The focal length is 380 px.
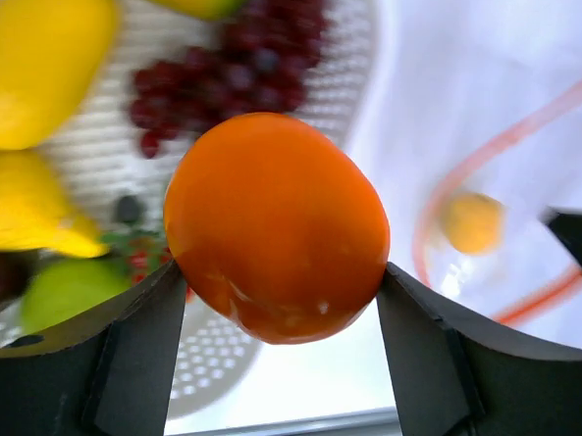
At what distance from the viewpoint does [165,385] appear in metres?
0.115

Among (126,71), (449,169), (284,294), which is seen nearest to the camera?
(284,294)

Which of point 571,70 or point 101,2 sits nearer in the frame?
point 101,2

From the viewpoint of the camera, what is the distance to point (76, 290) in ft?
0.800

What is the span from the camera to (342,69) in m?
0.281

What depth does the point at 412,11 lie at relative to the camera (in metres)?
0.345

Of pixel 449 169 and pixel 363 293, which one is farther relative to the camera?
pixel 449 169

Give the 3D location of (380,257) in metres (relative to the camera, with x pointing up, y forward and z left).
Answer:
(-0.013, 0.127, -0.030)

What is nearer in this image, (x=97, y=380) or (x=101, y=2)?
(x=97, y=380)

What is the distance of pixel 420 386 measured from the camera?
0.327ft

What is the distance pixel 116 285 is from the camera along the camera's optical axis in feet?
0.862

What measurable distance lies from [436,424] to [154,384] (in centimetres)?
7.4

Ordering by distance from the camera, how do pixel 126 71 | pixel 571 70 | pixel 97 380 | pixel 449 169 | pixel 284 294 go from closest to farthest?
pixel 97 380 → pixel 284 294 → pixel 126 71 → pixel 449 169 → pixel 571 70

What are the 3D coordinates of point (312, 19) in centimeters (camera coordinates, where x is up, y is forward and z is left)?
(13.1, 25.0, -1.4)

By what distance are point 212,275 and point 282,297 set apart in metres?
0.023

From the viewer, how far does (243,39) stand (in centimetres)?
23.9

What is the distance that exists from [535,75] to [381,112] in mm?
206

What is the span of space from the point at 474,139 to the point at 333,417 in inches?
14.06

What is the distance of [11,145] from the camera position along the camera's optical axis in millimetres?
211

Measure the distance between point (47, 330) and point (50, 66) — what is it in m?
0.180

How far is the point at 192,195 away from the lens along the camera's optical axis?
11.9 cm

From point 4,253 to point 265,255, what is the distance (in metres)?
0.221

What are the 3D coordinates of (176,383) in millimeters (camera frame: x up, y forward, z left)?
(-128, 292, 88)
